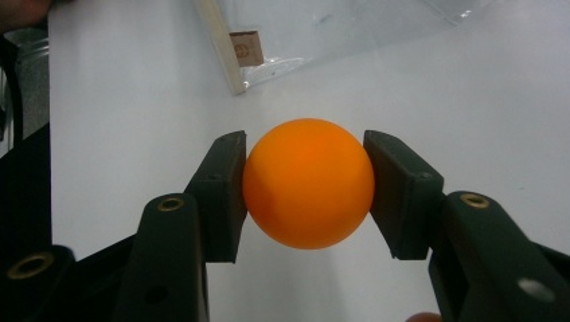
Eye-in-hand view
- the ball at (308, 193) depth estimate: 8.5 cm.
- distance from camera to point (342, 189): 8.6 cm.
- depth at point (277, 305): 18.7 cm.
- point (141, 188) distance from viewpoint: 22.2 cm.
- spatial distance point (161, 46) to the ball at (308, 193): 23.6 cm.
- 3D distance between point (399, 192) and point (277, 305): 14.1 cm.
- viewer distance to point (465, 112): 20.6 cm.
